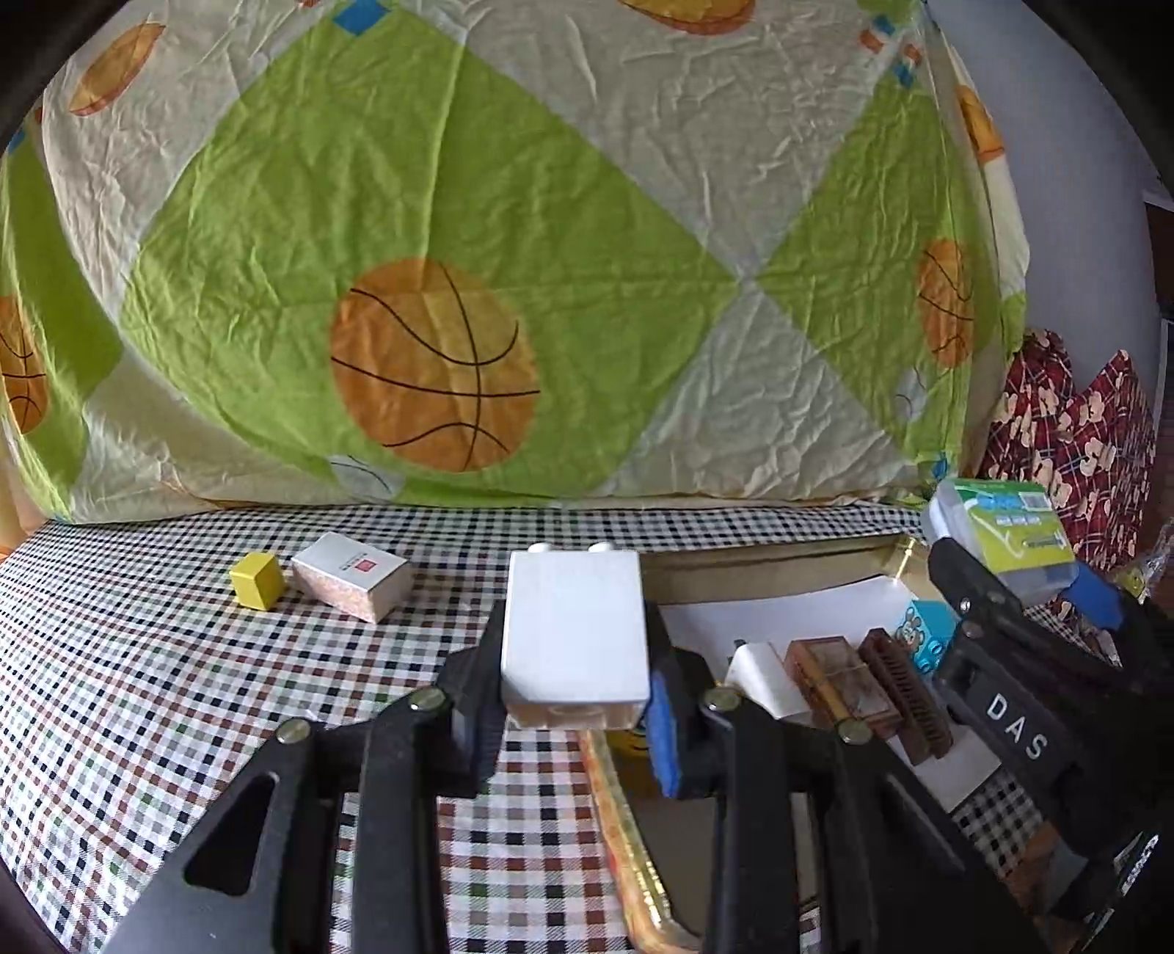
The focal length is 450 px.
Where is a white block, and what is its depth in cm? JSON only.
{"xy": [572, 641], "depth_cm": 9.3}
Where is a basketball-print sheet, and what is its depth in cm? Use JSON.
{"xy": [450, 253], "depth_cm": 26.5}
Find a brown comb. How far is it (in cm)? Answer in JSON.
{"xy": [927, 737], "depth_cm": 15.3}
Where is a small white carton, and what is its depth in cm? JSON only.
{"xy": [365, 581], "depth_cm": 24.6}
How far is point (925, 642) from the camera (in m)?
0.20
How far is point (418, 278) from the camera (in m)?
0.27
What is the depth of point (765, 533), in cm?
37.8
